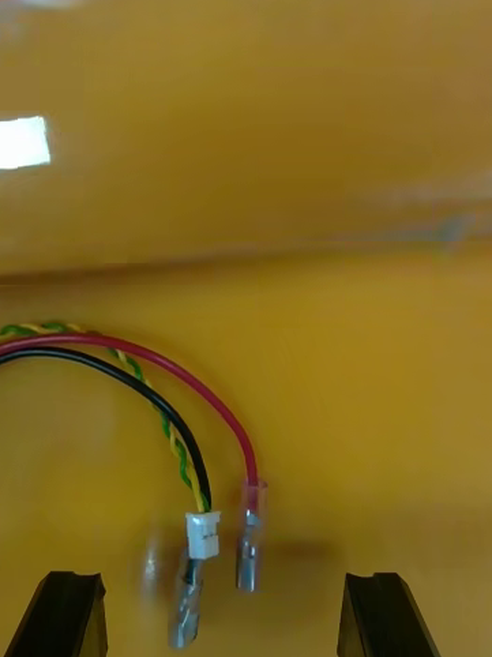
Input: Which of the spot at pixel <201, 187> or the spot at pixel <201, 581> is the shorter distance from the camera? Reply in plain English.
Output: Of the two, the spot at pixel <201, 187> and the spot at pixel <201, 581>, the one nearest the camera is the spot at pixel <201, 187>.
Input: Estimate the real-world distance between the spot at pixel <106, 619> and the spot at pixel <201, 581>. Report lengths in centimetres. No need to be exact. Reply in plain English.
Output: Between the spot at pixel <106, 619> and the spot at pixel <201, 581>, the distance is 3 centimetres.
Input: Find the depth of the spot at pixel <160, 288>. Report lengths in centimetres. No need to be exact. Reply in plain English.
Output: The distance between the lens and the spot at pixel <160, 288> is 10 centimetres.
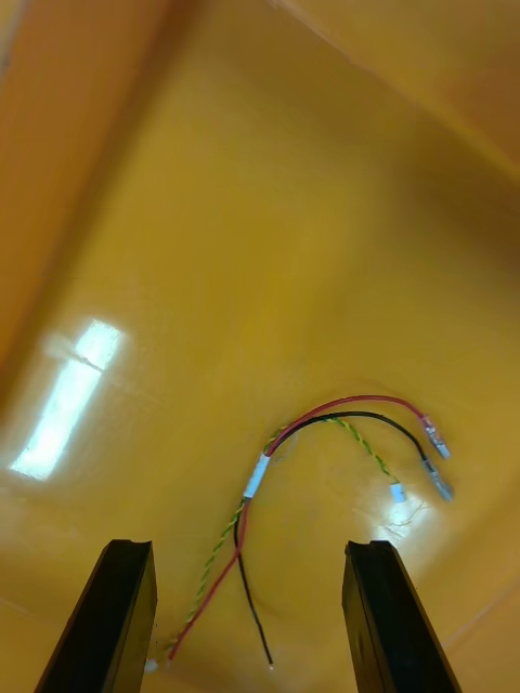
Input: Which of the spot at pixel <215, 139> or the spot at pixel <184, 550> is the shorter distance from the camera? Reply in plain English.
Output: Of the two, the spot at pixel <215, 139> and the spot at pixel <184, 550>, the one nearest the camera is the spot at pixel <215, 139>.
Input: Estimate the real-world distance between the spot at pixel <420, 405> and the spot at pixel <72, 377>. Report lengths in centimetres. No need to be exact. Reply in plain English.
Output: Between the spot at pixel <420, 405> and the spot at pixel <72, 377>, the distance is 15 centimetres.
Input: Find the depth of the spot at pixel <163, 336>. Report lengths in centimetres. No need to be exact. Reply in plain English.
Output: The distance between the lens and the spot at pixel <163, 336> is 18 centimetres.
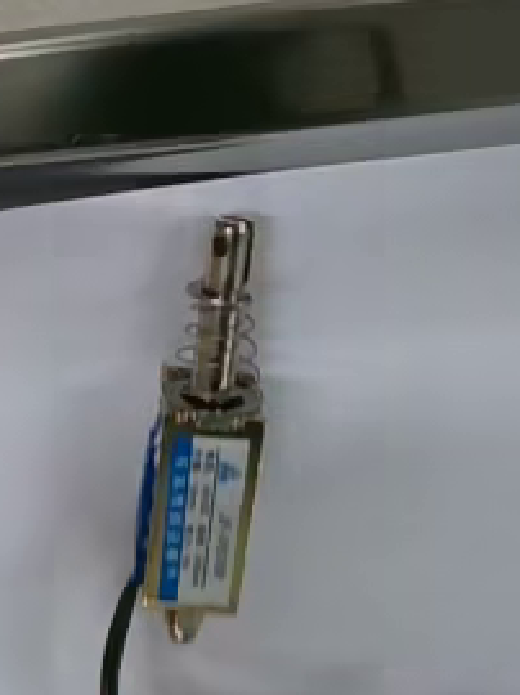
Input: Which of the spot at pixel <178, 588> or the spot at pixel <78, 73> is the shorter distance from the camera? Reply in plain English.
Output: Of the two, the spot at pixel <178, 588> and the spot at pixel <78, 73>, the one nearest the camera is the spot at pixel <78, 73>.
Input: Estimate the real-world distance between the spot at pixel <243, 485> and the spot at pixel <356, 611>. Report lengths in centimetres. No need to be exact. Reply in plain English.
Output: Between the spot at pixel <243, 485> and the spot at pixel <356, 611>, the distance is 4 centimetres.
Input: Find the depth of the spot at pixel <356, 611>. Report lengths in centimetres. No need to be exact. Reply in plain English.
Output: The distance between the lens and the spot at pixel <356, 611> is 16 centimetres.
